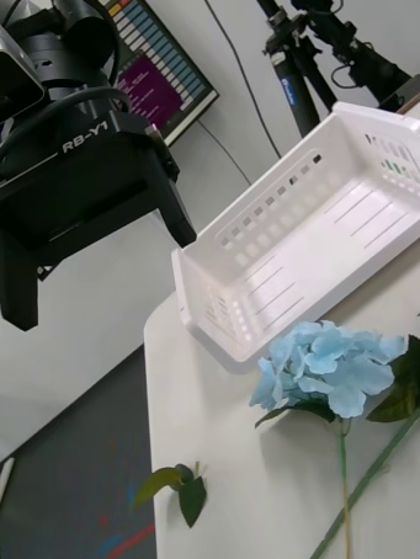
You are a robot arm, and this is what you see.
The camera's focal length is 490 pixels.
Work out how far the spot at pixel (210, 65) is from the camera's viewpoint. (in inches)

85.1 in.

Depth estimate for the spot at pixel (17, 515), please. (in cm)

244.3 cm.

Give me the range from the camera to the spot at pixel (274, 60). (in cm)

105.9 cm.

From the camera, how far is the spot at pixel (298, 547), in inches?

16.9 in.

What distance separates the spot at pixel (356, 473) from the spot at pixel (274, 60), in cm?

90.1 cm.

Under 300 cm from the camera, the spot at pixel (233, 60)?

Yes.

